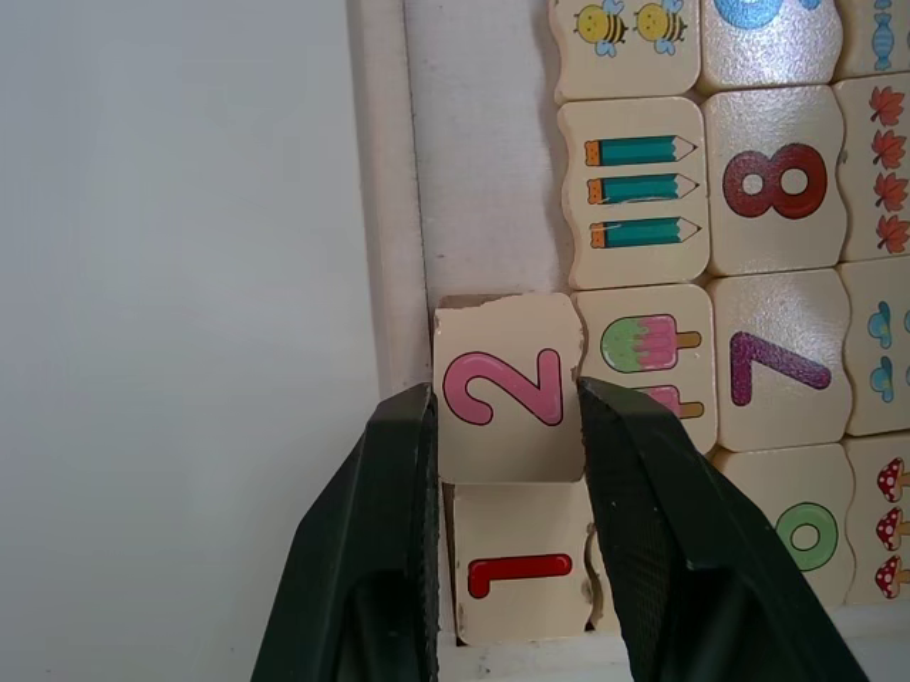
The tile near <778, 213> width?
2.5 centimetres wide.

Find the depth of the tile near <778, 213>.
Approximately 11.0 centimetres.

